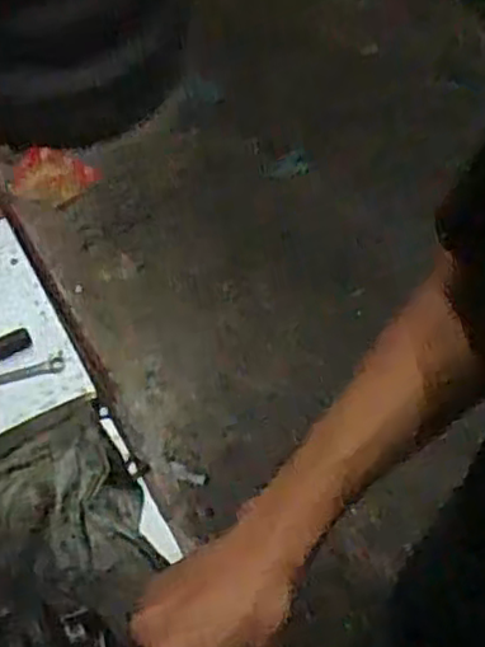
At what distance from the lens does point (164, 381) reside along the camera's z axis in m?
1.522

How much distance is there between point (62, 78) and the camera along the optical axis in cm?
166.1

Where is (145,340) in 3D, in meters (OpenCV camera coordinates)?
(-0.186, 0.032, 1.567)

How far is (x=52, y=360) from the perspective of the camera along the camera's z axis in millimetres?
830

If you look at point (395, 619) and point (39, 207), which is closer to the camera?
point (395, 619)

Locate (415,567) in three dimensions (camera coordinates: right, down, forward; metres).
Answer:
(0.154, 0.217, 0.720)

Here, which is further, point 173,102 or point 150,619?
point 173,102

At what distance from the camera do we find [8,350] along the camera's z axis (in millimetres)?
830

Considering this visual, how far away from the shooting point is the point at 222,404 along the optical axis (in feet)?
5.100

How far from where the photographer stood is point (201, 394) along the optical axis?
1536 mm

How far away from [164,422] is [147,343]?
17.0 cm

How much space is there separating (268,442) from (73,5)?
877 mm

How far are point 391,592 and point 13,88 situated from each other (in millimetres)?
1310

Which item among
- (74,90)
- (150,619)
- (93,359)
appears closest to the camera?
(150,619)

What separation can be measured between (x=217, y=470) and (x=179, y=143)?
710mm

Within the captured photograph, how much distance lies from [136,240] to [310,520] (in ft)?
4.617

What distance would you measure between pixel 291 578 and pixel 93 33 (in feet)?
4.566

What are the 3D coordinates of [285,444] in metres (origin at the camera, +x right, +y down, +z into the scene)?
(0.079, 0.225, 1.520)

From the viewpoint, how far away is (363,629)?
27.17 inches

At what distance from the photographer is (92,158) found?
69.00 inches

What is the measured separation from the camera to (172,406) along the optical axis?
1.500 metres

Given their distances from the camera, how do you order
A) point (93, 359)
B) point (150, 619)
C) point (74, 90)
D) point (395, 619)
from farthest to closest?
point (74, 90), point (93, 359), point (395, 619), point (150, 619)

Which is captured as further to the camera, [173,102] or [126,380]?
[173,102]
